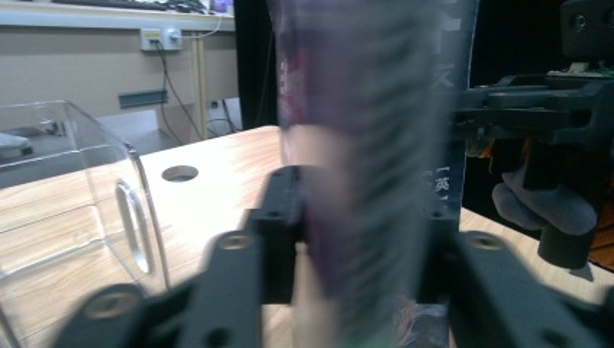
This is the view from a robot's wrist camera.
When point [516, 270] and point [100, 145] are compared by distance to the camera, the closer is point [516, 270].
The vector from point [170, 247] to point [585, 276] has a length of 42.7 centimetres.
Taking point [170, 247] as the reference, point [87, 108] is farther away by 96.8 centimetres.
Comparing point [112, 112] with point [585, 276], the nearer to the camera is point [585, 276].
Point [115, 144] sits 19.8 centimetres from the camera.
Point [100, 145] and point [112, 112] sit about 136.2 centimetres from each other.
